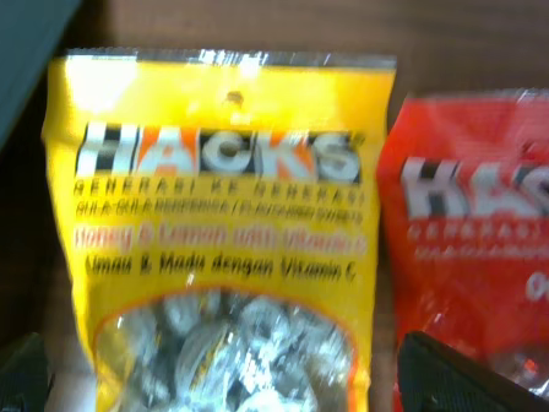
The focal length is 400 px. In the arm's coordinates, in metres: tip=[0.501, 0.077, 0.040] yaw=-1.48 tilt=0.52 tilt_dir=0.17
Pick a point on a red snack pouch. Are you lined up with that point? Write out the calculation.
Red snack pouch: at (496, 160)
Where the gripper would land: (219, 345)
Offset right in the image ≈ 0.085 m
Offset up in the image ≈ 0.055 m
Image right, in the arm's axes = (cos(yaw), sin(yaw)) = (cos(-1.48), sin(-1.48)) = (0.091, -0.996)
Image up, in the arm's axes = (-sin(yaw), cos(yaw)) = (0.996, 0.091)
Move = offset right × image right + offset up × image up = 0.085 × (0.091, -0.996) + 0.055 × (0.996, 0.091) = (0.063, -0.080) m
New position = tip + move = (0.501, 0.077) + (0.063, -0.080) = (0.564, -0.003) m
Length of the move = √(0.063² + (-0.080)²) = 0.102 m
Lined up (within 0.02 m)? 0.102 ≥ 0.02, so no
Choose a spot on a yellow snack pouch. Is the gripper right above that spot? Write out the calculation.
Yellow snack pouch: at (213, 145)
Where the gripper would land: (219, 345)
Offset right in the image ≈ -0.003 m
Offset up in the image ≈ 0.059 m
Image right, in the arm's axes = (cos(yaw), sin(yaw)) = (cos(-1.48), sin(-1.48)) = (0.091, -0.996)
Image up, in the arm's axes = (-sin(yaw), cos(yaw)) = (0.996, 0.091)
Move = offset right × image right + offset up × image up = -0.003 × (0.091, -0.996) + 0.059 × (0.996, 0.091) = (0.058, 0.008) m
New position = tip + move = (0.501, 0.077) + (0.058, 0.008) = (0.559, 0.085) m
Length of the move = √(0.058² + 0.008²) = 0.059 m
Lined up (within 0.02 m)? 0.059 ≥ 0.02, so no
